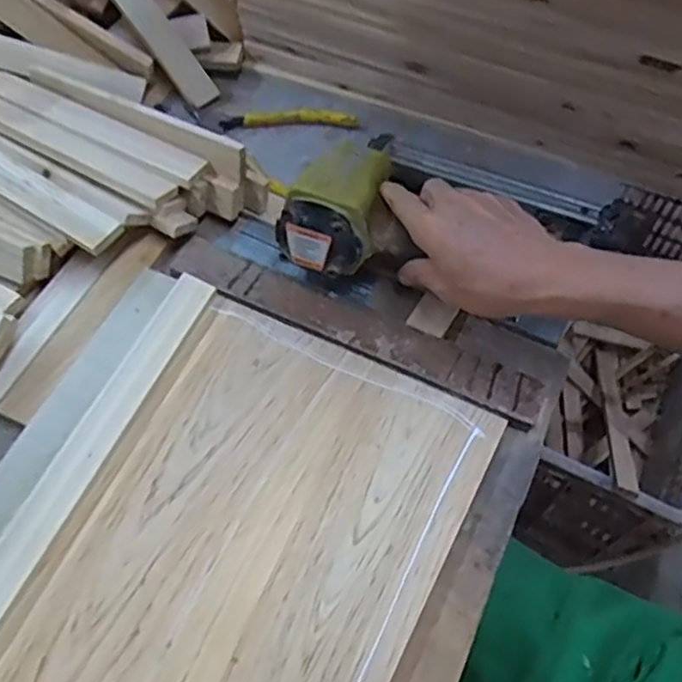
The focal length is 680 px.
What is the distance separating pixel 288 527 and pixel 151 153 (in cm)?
29.4

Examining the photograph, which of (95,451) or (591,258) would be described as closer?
(591,258)

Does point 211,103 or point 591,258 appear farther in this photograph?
point 211,103

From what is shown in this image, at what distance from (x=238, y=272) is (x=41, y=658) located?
0.860 feet

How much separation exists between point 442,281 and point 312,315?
0.10m

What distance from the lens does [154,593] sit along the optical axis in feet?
1.29

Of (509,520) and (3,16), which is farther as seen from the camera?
(3,16)

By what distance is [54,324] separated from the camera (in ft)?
1.59

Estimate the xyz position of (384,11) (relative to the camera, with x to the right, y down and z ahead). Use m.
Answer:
(0.035, -0.262, 0.527)

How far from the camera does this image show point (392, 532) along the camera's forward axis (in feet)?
1.35

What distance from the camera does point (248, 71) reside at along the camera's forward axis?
0.63 m

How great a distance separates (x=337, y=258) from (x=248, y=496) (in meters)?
0.17

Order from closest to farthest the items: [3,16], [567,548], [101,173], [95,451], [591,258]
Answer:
[591,258], [95,451], [101,173], [3,16], [567,548]

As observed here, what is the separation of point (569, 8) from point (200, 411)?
0.38 metres

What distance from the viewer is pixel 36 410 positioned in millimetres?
439

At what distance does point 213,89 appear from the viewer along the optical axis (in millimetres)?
602

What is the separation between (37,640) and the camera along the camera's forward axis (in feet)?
1.25

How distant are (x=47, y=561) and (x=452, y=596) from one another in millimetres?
232

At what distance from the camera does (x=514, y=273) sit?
0.39m

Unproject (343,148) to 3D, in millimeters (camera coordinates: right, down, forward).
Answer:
(2, -142, 496)

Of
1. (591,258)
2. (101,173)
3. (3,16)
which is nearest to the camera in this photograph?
(591,258)

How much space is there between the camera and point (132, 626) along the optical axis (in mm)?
384

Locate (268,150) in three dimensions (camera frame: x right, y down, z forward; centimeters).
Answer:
(-6.3, -16.6, 58.8)
